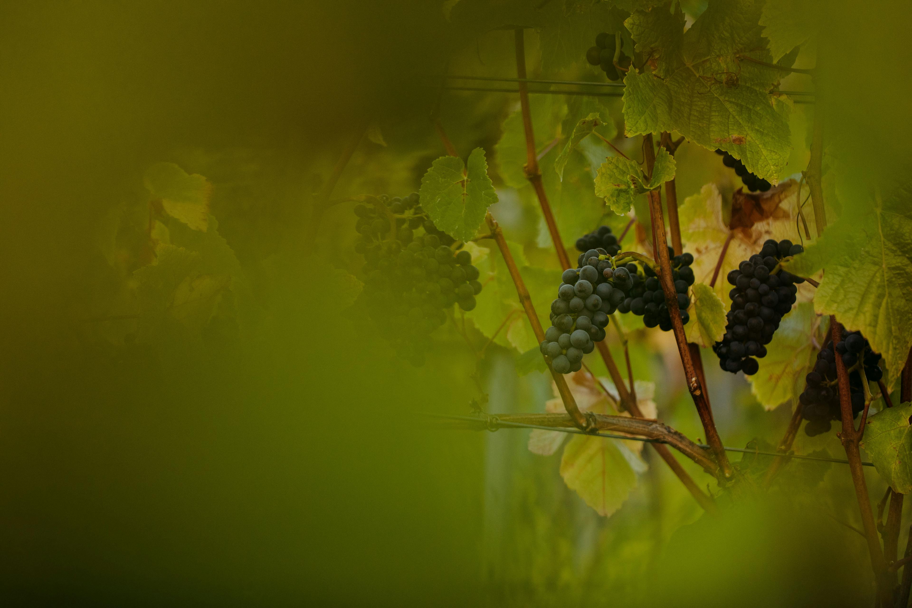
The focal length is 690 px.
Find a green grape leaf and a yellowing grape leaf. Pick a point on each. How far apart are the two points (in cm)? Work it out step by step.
Green grape leaf: pixel (789, 357), depth: about 56.9 cm
Yellowing grape leaf: pixel (742, 239), depth: about 56.7 cm
Offset in the image plane: about 10.6 cm
Depth offset = 56.9 - 56.7 = 0.2 cm
Distance = sqrt(offset in the image plane^2 + depth offset^2) = sqrt(10.6^2 + 0.2^2) = 10.6 cm
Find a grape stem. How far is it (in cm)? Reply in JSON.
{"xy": [678, 325], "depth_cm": 44.6}
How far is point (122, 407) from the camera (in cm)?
34.0
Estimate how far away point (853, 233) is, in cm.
39.9
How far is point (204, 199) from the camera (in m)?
0.46
